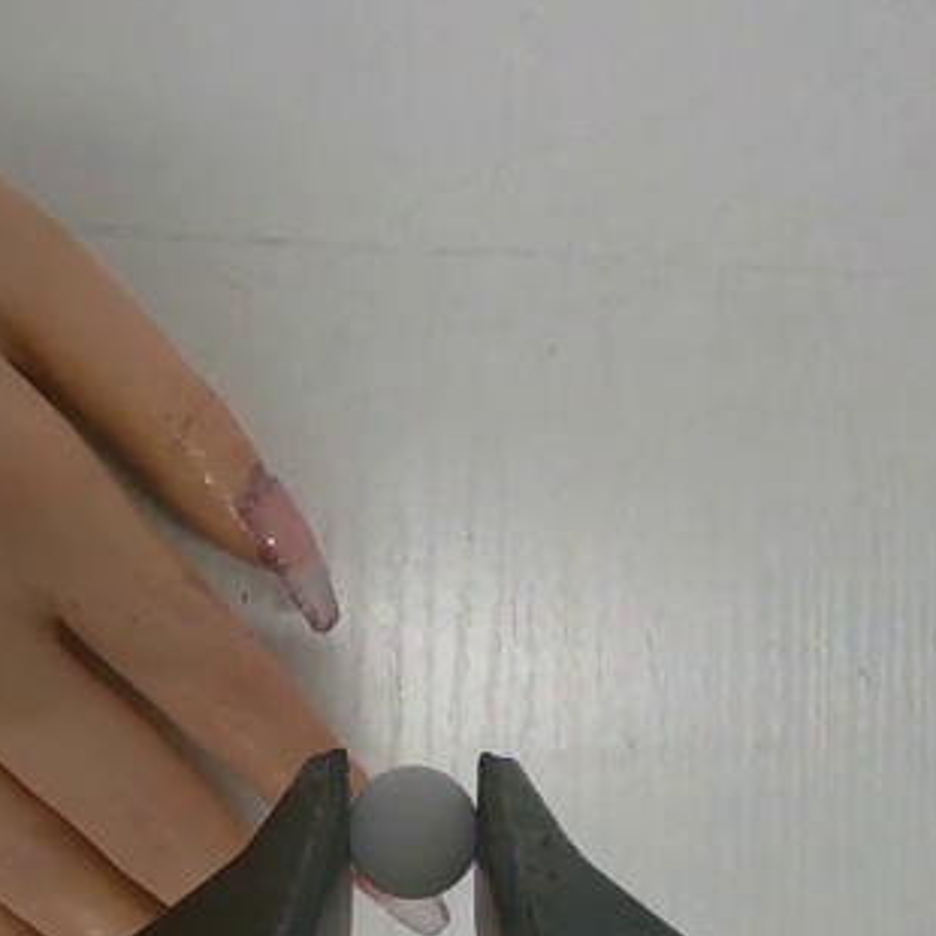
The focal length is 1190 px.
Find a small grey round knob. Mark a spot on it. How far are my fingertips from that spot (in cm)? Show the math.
Where the fingertips would meet: pixel (416, 783), depth ≈ 14.9 cm
Small grey round knob: pixel (412, 822), depth ≈ 12.9 cm
Forward = object depth - fingertip depth = 12.9 - 14.9 = -2.0 cm
Right of the fingertips ≈ 0.0 cm
Down from the fingertips ≈ 0.2 cm
Total distance = √(forward² + right² + down²) = √((-2.0)² + 0.0² + 0.2²) = 2.0 cm
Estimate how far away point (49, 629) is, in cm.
16.3
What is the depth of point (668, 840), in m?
0.22
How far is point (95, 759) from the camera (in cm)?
16.8
